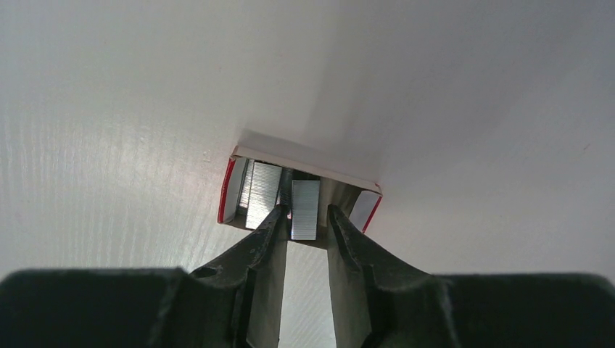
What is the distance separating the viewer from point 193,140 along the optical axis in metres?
0.14

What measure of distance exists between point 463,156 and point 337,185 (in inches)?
2.26

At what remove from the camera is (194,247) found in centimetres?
16.7

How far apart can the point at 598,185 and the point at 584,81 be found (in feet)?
0.18

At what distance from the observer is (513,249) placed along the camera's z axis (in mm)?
164

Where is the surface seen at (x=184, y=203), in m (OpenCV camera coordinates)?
(-0.062, 0.014, 0.153)

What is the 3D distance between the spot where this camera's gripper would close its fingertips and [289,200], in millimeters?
11

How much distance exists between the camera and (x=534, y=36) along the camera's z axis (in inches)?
4.52

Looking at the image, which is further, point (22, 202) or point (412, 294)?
point (22, 202)

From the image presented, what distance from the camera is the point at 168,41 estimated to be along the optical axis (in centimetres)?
11.8

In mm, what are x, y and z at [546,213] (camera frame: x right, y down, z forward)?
(117, 19, 152)

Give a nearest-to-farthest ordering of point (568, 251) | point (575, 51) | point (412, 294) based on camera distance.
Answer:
1. point (412, 294)
2. point (575, 51)
3. point (568, 251)

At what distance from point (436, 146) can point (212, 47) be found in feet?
0.33

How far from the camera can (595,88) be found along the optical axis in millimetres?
123

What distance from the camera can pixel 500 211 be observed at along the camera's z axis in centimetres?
15.2

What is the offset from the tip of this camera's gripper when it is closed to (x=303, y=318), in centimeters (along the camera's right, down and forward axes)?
(-0.2, 7.2, 4.3)

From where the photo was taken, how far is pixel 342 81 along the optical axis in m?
0.12

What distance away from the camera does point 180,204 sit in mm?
153

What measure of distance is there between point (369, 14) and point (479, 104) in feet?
0.19

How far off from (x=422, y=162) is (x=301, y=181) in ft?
0.18

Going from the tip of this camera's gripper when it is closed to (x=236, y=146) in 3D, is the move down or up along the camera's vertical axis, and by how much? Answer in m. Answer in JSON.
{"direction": "up", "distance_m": 0.030}

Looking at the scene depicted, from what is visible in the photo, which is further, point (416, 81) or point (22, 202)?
point (22, 202)

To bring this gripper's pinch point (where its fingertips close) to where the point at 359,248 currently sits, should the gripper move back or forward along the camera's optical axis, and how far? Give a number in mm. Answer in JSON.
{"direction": "back", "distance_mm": 59}

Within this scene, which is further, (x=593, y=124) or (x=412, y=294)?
(x=593, y=124)

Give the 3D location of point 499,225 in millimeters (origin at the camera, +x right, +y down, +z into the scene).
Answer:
(95, 26, 156)

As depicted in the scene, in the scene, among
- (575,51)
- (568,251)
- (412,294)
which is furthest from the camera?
(568,251)

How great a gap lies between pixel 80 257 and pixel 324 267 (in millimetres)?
137
